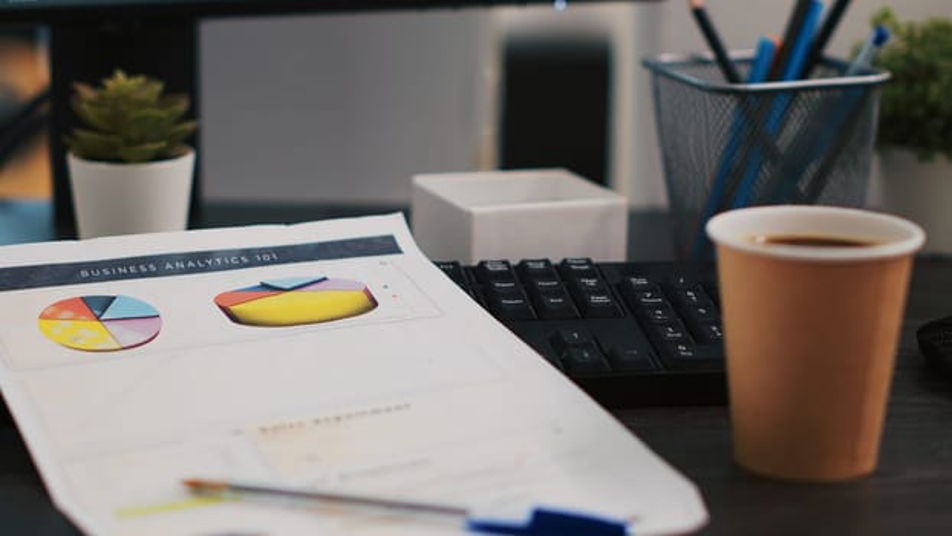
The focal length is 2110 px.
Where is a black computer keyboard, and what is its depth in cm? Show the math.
Pixel: (611, 323)
Opposite edges: (436, 262), (721, 357)
Apparent size = sqrt((721 - 436)^2 + (357 - 262)^2) = 300 px
Actual size: about 13.7 cm
Distance = focal length * actual size / apparent size = 2110 * 13.7 / 300 = 96.4 cm
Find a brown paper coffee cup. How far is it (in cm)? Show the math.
Pixel: (811, 336)
Opposite edges: (805, 480), (818, 207)
Apparent size = sqrt((818 - 805)^2 + (480 - 207)^2) = 273 px
Actual size: about 10.7 cm
Distance = focal length * actual size / apparent size = 2110 * 10.7 / 273 = 82.7 cm
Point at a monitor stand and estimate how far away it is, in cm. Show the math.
Pixel: (97, 65)
Opposite edges: (54, 222), (155, 19)
Apparent size = sqrt((155 - 54)^2 + (222 - 19)^2) = 227 px
Actual size: about 13.2 cm
Distance = focal length * actual size / apparent size = 2110 * 13.2 / 227 = 122.7 cm
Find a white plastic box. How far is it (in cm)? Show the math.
Pixel: (518, 216)
Opposite edges: (410, 212), (626, 221)
Apparent size = sqrt((626 - 410)^2 + (221 - 212)^2) = 216 px
Actual size: about 11.2 cm
Distance = focal length * actual size / apparent size = 2110 * 11.2 / 216 = 109.4 cm
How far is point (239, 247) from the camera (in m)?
0.996
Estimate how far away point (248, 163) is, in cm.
135.1
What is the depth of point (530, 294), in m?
0.984
